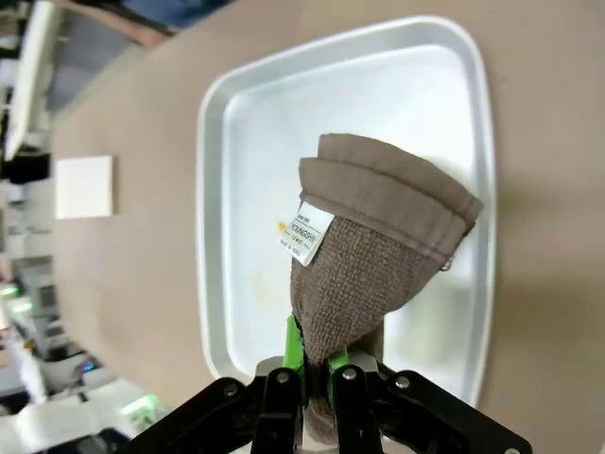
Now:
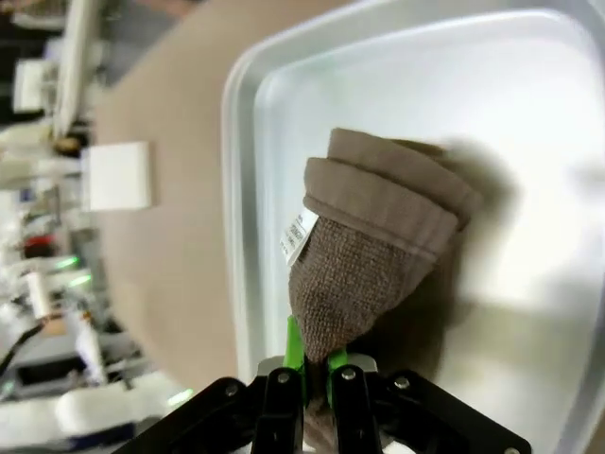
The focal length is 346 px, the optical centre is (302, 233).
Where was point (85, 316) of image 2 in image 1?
[26, 346]
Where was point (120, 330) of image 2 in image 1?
[63, 356]
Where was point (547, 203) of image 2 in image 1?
hidden
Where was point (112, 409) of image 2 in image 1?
[70, 421]
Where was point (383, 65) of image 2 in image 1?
[323, 91]
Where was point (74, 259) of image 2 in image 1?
[13, 289]
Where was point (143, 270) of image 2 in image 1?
[101, 279]
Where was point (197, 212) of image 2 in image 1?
[162, 214]
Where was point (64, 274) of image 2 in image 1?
[7, 301]
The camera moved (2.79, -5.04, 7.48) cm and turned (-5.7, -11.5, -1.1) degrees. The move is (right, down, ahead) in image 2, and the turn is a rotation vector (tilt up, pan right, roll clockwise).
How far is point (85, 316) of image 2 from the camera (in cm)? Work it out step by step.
Same point in image 1: (26, 346)
Lens distortion: too large to triangulate
Estimated depth ≈ 197.1 cm
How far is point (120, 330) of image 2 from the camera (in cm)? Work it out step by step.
Same point in image 1: (63, 356)
Lens distortion: too large to triangulate
Estimated depth ≈ 207.1 cm
